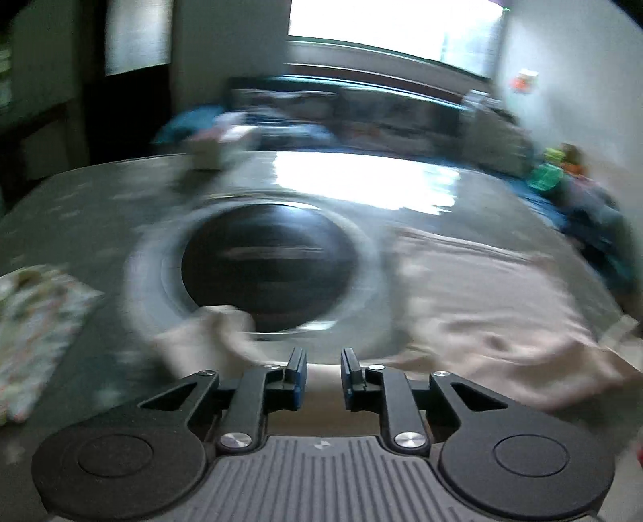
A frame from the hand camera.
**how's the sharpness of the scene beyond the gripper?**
blurry, looks like motion blur

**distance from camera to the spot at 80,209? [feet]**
That's 1.3 feet.

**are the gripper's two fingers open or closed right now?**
open, with a gap between

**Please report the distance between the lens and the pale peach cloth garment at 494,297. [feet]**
About 1.1 feet.

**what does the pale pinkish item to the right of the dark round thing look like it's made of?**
soft fabric

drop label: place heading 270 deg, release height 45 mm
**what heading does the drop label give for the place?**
The label gives a place heading of 270 deg.

